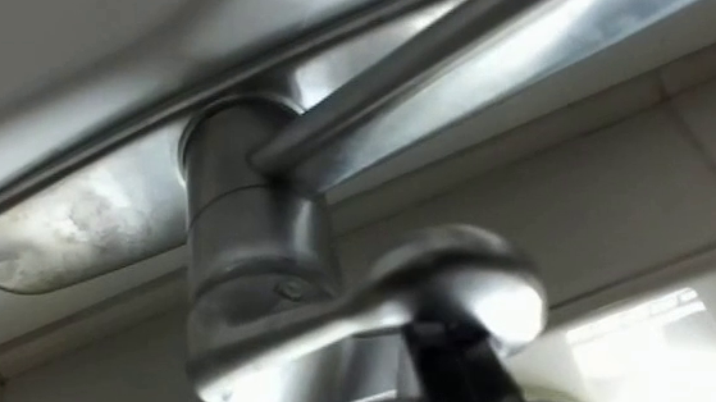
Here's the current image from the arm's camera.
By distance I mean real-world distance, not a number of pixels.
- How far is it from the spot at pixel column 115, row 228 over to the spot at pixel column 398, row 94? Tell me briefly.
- About 17.3 cm apart.
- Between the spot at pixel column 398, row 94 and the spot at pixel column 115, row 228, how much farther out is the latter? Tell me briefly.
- 13.1 cm.
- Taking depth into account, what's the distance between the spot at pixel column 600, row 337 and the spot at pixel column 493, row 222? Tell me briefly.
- Roughly 6.2 cm.
